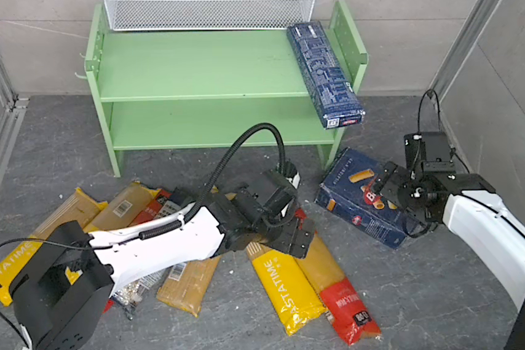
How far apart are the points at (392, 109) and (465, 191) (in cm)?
63.2
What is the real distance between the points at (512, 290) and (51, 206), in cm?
85.4
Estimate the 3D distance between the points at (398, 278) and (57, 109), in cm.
91.2
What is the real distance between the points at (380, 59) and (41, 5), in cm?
85.4
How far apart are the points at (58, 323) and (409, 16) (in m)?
1.021
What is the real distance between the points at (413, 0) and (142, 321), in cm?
92.1
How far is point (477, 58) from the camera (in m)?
1.100
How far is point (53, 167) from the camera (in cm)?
107.7
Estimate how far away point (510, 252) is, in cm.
50.2
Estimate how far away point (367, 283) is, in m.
0.902
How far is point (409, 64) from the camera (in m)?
1.191
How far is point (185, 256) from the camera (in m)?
0.575
